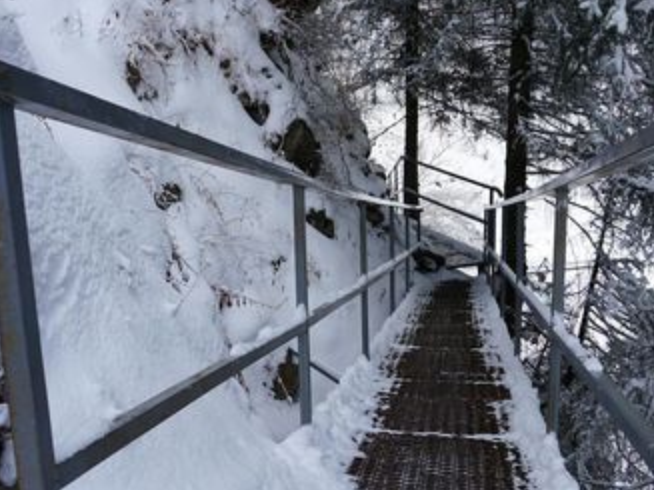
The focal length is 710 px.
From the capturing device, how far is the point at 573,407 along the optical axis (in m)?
8.74

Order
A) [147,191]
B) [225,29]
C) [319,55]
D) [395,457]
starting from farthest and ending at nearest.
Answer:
[319,55], [225,29], [147,191], [395,457]

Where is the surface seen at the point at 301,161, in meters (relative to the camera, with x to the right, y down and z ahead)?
(-0.29, -0.94, 7.85)

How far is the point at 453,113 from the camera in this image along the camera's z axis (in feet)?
41.6

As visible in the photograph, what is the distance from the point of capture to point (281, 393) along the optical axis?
5.16 metres

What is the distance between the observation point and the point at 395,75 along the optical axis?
12.2m

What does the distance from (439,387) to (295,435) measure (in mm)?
1413

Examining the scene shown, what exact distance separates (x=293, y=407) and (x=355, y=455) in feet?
6.95

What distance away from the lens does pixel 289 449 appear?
2.87 m

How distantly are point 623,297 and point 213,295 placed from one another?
20.6ft

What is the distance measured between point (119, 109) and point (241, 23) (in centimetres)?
622

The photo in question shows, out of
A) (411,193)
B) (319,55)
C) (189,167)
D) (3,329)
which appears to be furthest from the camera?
(411,193)

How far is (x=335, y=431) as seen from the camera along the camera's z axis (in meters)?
3.23

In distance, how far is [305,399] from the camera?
2.98 m

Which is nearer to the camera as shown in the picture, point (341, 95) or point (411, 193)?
point (341, 95)

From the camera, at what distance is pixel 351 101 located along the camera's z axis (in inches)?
401

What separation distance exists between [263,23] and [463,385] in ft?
16.3

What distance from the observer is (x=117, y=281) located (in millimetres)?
2757

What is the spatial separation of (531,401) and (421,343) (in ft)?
7.42

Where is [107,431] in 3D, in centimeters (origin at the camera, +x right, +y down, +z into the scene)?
(-42, 35, 138)

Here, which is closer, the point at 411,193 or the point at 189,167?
the point at 189,167

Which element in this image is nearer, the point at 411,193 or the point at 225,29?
the point at 225,29

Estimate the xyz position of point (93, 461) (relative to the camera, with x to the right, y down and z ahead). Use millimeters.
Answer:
(-424, 391, 1324)
